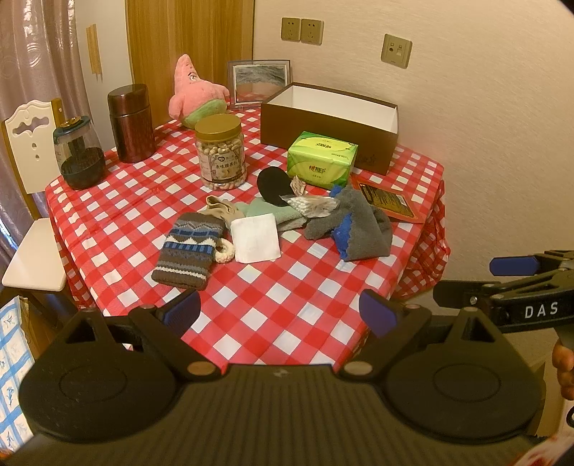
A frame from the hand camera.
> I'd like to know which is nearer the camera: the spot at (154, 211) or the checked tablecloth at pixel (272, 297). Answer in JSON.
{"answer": "checked tablecloth at pixel (272, 297)"}
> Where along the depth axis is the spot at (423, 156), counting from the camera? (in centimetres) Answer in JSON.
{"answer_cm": 72.3}
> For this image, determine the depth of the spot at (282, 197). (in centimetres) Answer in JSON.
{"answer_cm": 48.2}
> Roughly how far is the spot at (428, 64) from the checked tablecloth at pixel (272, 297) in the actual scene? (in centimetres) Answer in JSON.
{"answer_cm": 72.7}
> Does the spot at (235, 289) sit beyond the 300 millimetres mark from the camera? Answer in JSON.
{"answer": true}
